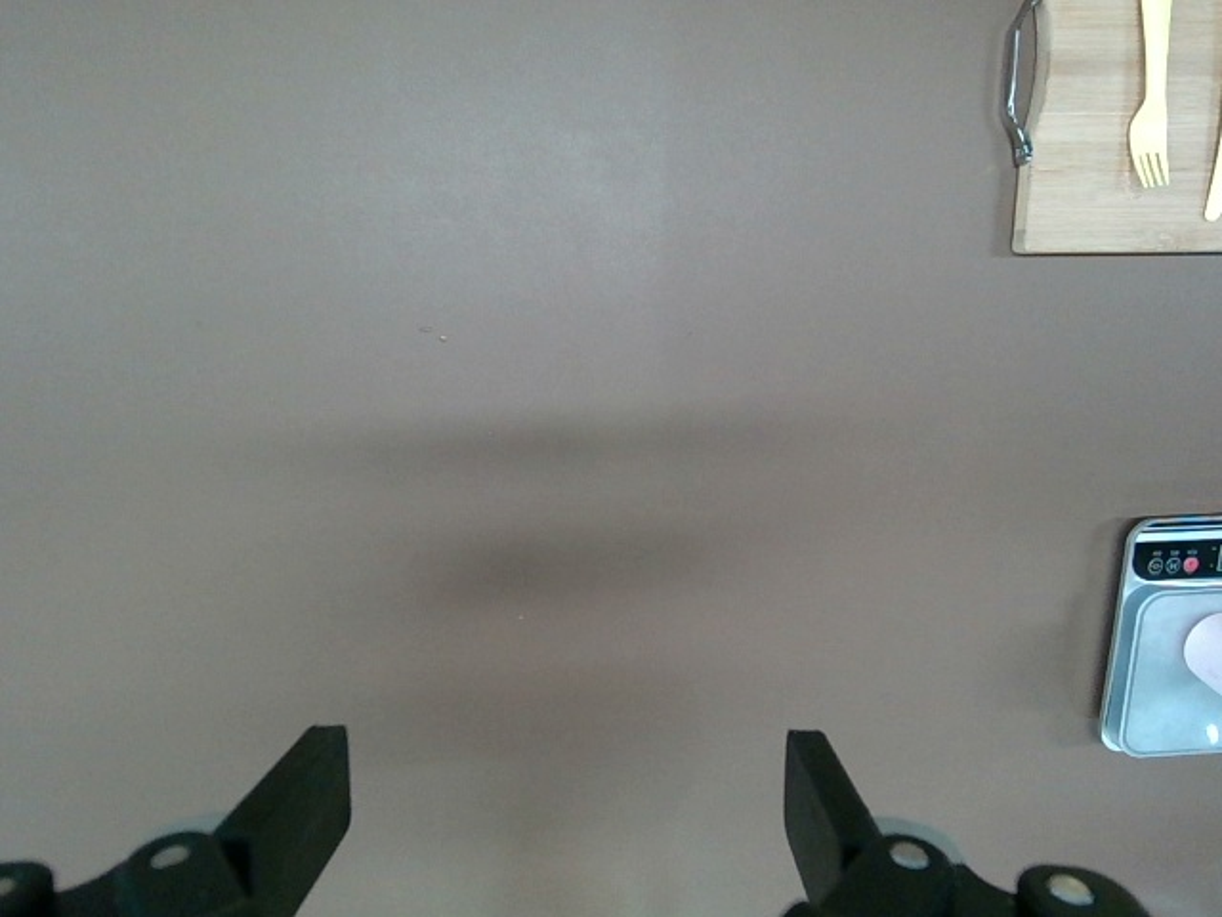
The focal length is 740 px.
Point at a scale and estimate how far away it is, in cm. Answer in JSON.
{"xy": [1165, 669], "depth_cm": 58.0}
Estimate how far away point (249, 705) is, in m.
0.57
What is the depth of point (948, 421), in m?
0.56
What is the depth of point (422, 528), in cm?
54.6
